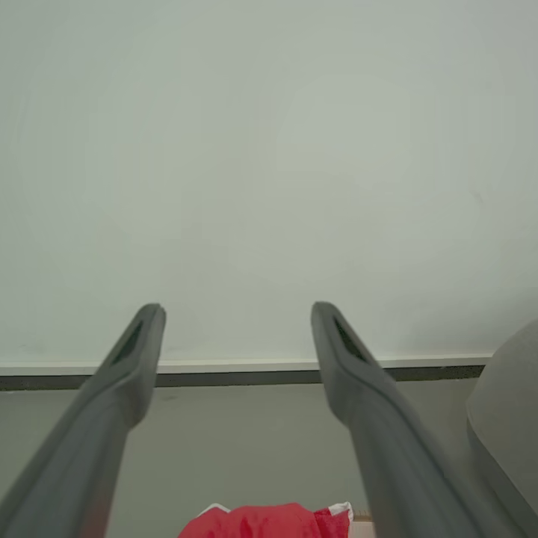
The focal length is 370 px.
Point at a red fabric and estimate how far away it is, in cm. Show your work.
Location: (267, 520)
Opposite edges: (190, 520), (352, 520)
Apparent size = 352 - 190 = 162 px
Physical size ≈ 18.4 cm
Distance from the camera = focal length · physical size / apparent size = 370 · 18.4 / 162 = 42.0 cm
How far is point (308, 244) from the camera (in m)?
0.66
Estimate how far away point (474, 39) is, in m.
0.52
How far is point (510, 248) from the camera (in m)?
0.70
